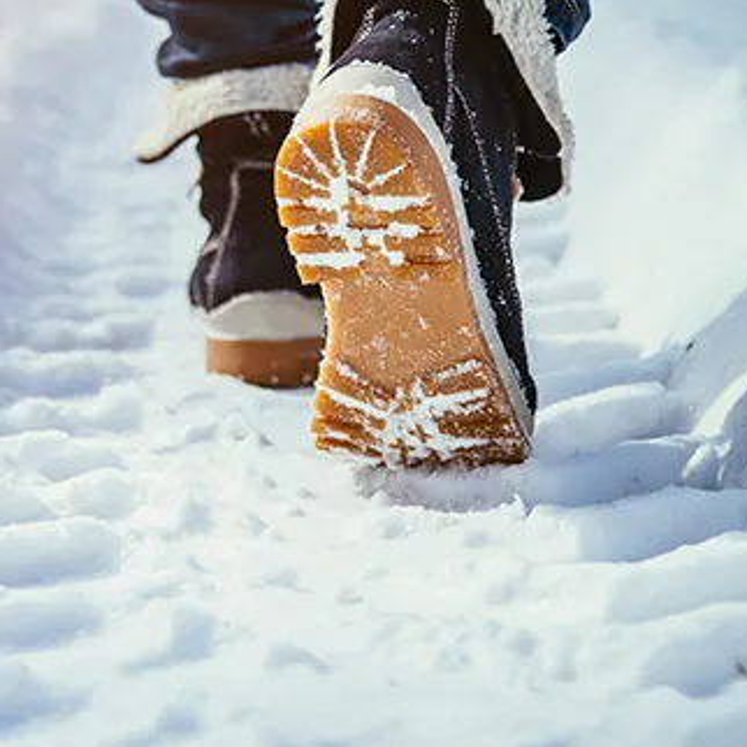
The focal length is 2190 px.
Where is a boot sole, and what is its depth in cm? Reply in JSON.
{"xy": [395, 288], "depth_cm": 105.0}
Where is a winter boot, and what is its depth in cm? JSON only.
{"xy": [423, 193], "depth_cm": 102.3}
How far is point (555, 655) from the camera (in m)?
0.96
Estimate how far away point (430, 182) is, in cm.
102.3
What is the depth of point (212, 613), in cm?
100.6
